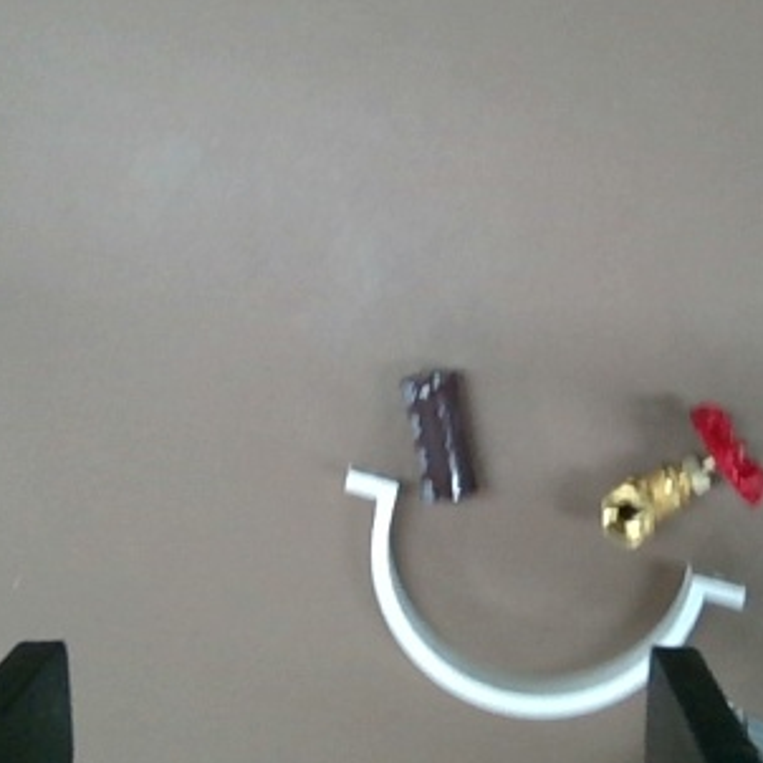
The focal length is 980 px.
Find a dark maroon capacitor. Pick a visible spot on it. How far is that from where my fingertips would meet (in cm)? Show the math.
Where the fingertips would meet: pixel (358, 699), depth ≈ 16.4 cm
Dark maroon capacitor: pixel (438, 405), depth ≈ 47.2 cm
Ahead = object depth - fingertip depth = 47.2 - 16.4 = 30.8 cm
Right of the fingertips ≈ 1.9 cm
Down from the fingertips ≈ -2.5 cm
Distance = √(ahead² + right² + down²) = √(30.8² + 1.9² + (-2.5)²) = 31.0 cm
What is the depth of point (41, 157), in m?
0.516
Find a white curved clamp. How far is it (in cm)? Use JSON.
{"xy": [589, 690], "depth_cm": 47.4}
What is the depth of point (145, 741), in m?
0.523
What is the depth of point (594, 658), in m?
0.494
